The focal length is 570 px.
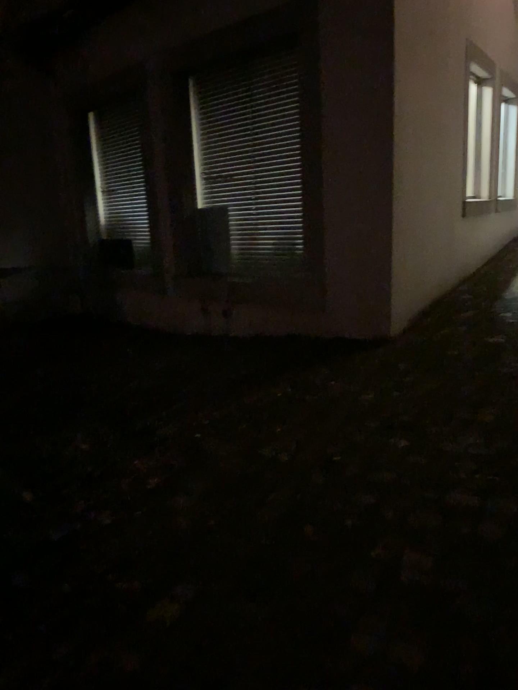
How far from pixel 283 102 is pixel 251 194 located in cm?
79

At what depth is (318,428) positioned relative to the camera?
2.72 meters

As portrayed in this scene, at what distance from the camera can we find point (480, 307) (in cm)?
427

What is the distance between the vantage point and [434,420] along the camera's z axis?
2.63 meters

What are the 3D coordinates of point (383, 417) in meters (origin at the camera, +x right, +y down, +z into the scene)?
(0.60, 0.38, 2.73)

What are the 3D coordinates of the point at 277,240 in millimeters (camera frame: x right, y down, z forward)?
(161, -783, 4586)

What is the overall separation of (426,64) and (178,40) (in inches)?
77.7

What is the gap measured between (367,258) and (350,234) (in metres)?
0.21

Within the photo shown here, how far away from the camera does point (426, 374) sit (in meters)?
3.14

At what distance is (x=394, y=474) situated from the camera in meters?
2.23

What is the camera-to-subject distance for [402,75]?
3680 millimetres

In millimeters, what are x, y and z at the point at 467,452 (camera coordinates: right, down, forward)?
(845, 467, 2312)

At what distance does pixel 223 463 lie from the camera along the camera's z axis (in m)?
2.51

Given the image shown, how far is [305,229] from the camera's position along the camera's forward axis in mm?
4148

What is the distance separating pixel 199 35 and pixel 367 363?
288cm

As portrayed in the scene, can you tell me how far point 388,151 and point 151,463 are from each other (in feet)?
7.78

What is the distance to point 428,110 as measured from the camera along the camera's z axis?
418cm

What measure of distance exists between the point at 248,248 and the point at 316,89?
1.51 m
